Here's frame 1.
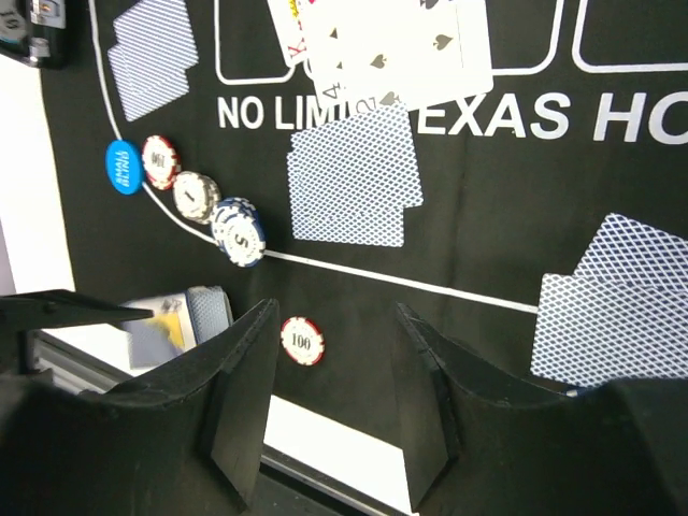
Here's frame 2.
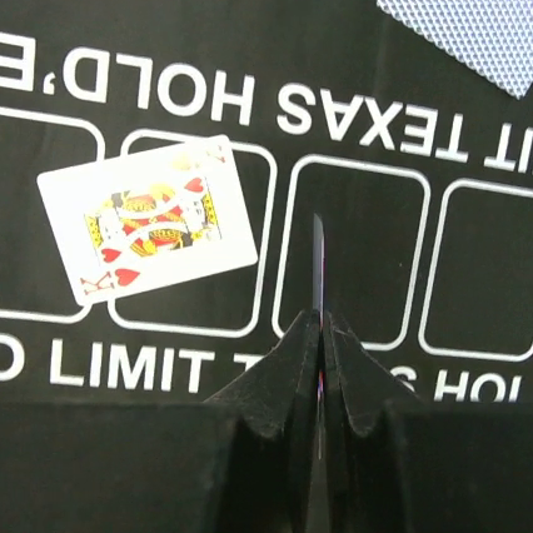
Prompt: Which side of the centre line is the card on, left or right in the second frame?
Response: left

